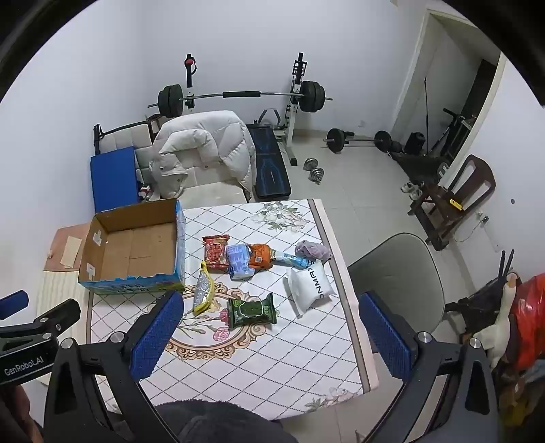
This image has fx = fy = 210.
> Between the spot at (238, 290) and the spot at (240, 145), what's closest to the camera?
The spot at (238, 290).
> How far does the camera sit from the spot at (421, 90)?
Approximately 1610 millimetres.
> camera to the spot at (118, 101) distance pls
Approximately 1024 millimetres.
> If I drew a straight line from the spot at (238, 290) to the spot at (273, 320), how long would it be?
Approximately 139 millimetres.
